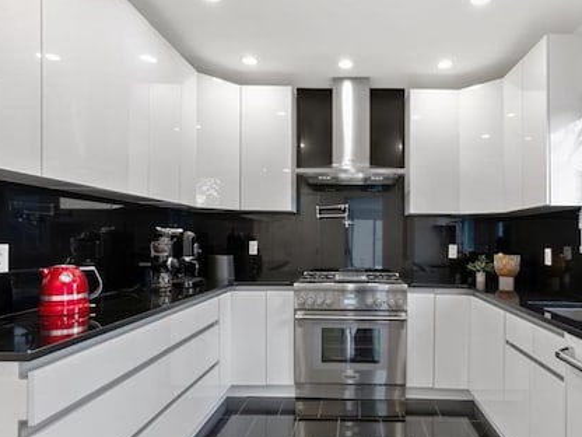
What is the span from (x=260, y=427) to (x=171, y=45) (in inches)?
99.4

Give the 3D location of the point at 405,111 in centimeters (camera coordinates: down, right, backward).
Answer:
(-90, 97, -340)

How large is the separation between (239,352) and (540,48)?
2.84 meters

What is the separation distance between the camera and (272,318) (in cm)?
310

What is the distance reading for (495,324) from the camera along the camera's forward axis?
2330 mm

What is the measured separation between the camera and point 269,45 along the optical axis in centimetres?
288

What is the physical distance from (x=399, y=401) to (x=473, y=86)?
98.4 inches

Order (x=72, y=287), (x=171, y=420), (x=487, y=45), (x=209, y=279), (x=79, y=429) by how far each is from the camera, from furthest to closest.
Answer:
(x=209, y=279)
(x=487, y=45)
(x=171, y=420)
(x=72, y=287)
(x=79, y=429)

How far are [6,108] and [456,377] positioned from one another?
9.62ft

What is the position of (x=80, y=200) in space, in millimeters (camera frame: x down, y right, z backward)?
(-91, -1114, -2433)

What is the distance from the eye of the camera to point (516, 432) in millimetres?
1999

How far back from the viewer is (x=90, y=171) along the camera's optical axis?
6.38 feet

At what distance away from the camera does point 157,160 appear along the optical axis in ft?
8.50

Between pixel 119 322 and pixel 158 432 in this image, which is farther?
pixel 158 432

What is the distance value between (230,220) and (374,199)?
1.28 meters

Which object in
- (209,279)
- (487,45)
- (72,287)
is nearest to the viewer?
(72,287)

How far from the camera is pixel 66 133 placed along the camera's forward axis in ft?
5.90

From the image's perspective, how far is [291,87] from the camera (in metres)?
3.41

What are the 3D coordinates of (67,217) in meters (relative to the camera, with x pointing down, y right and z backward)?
(0.00, -1.13, -2.33)

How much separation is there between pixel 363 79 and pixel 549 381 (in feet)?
8.33

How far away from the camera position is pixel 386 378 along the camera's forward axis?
2.92 metres

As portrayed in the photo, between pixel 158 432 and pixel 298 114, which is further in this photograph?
pixel 298 114

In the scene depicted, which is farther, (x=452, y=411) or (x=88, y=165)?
(x=452, y=411)
